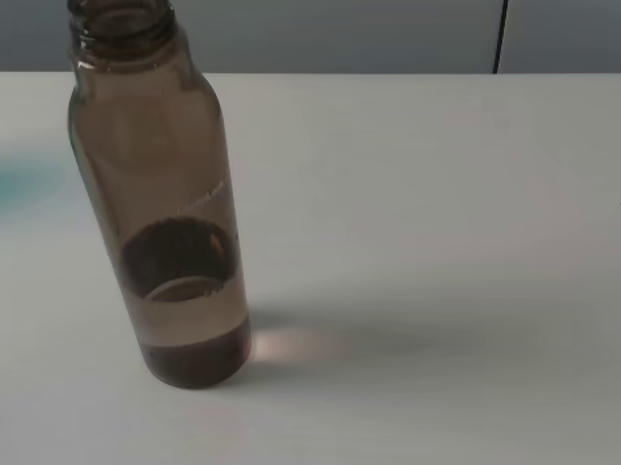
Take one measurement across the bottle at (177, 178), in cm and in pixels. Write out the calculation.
True size ≈ 6.2 cm
Endpoints: (88, 191), (228, 172)
Size in the image = √((228 − 88)² + (191 − 172)²) = 141 px
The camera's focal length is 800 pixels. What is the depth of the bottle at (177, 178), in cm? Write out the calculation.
Depth = focal length × true size ÷ size in the image = 800 × 6.2 ÷ 141 = 35.2 cm
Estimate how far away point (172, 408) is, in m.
0.448
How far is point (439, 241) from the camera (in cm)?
53.4
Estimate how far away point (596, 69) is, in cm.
77.6
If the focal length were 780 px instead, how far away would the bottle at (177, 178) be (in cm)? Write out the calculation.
Depth = focal length × true size ÷ size in the image = 780 × 6.2 ÷ 141 = 34.3 cm
